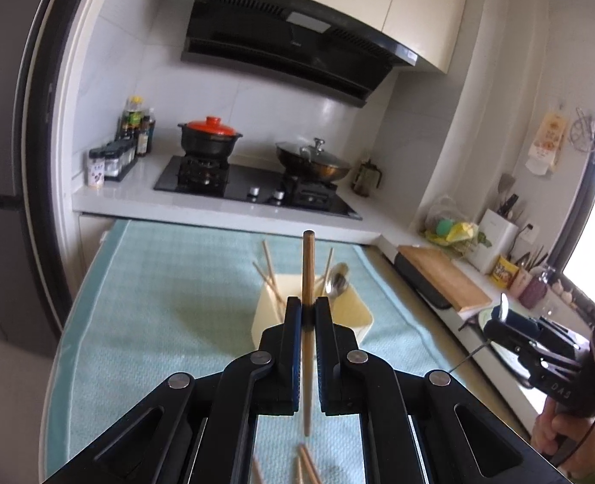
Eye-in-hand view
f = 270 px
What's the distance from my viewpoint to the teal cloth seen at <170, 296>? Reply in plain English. The z-distance from the camera to the teal cloth seen at <170, 296> is 47.3 cm.
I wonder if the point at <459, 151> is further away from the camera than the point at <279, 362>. Yes.
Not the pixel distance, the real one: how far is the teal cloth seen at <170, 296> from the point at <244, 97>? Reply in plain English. The teal cloth seen at <170, 296> and the point at <244, 97> sit about 96.3 cm from each other.
